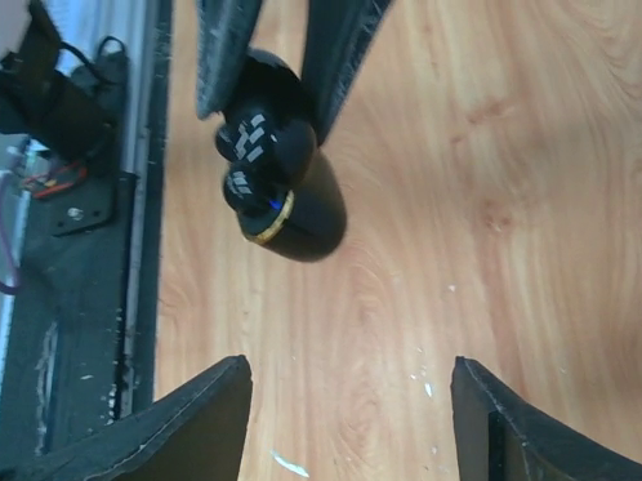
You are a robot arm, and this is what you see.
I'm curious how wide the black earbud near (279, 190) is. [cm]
I'd estimate 2.4 centimetres.
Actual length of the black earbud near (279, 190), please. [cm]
Best guess, 5.2 centimetres.
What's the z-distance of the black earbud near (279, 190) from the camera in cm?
Roughly 13.9 centimetres.
